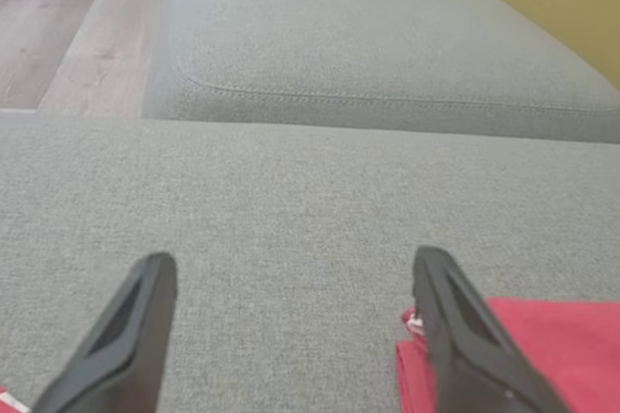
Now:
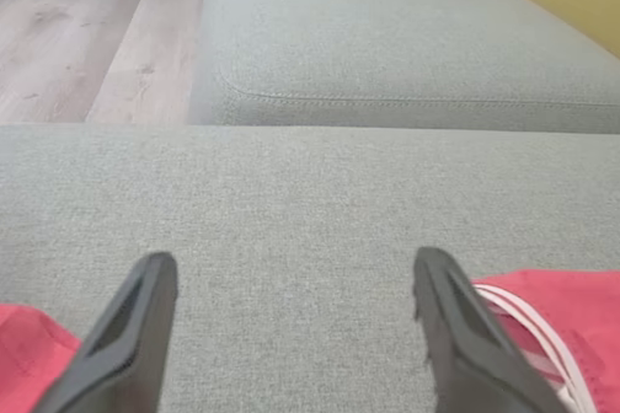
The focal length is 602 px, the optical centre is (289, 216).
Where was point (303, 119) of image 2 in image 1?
[262, 115]
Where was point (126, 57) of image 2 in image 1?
[85, 41]
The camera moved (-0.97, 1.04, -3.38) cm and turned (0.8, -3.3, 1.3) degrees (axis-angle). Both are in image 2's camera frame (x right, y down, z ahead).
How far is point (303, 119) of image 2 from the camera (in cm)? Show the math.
Match in image 1: (262, 115)
Lens distortion: small
With the camera's turn undone = (262, 115) rotated by (-0.8, 3.3, -1.3) degrees = (295, 124)
Disparity in x = 295 - 303 = -8 px, too small to triangulate
Depth ~ 64.8 cm
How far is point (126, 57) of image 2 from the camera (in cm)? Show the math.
Match in image 1: (85, 41)
Lens distortion: small
With the camera's turn undone = (85, 41) rotated by (-0.8, 3.3, -1.3) degrees = (120, 57)
Disparity in x = 120 - 126 = -6 px, too small to triangulate
Depth ~ 165.9 cm
